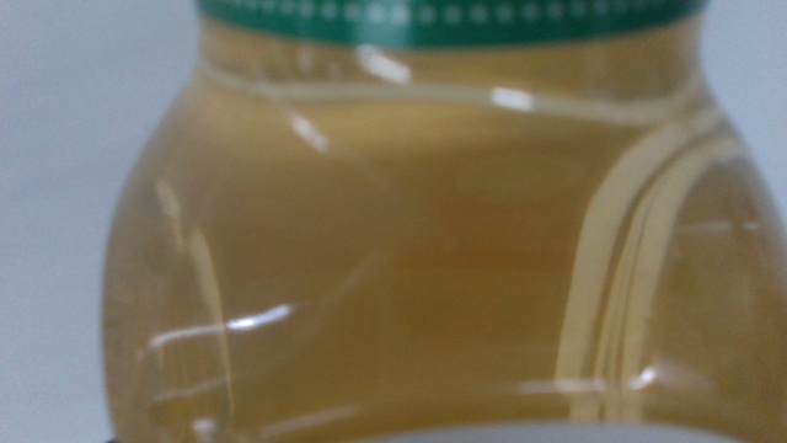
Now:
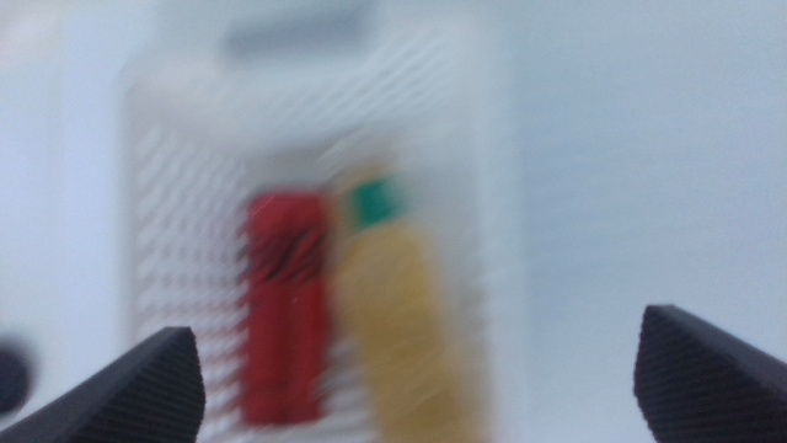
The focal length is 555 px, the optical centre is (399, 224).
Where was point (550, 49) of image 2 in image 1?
out of view
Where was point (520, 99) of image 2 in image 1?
out of view
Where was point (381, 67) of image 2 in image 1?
out of view
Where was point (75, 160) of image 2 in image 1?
out of view
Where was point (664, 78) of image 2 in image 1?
out of view
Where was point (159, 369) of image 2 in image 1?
on the gripper
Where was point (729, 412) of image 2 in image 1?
on the gripper
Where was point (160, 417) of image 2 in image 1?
on the gripper
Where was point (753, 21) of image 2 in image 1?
out of view
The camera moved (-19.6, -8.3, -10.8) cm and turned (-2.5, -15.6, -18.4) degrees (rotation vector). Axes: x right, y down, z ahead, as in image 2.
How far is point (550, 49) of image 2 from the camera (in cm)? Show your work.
Same point in image 1: out of view, so can't triangulate
Estimated depth: about 41.1 cm
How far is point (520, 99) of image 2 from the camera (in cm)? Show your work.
Same point in image 1: out of view, so can't triangulate
Estimated depth: about 40.9 cm
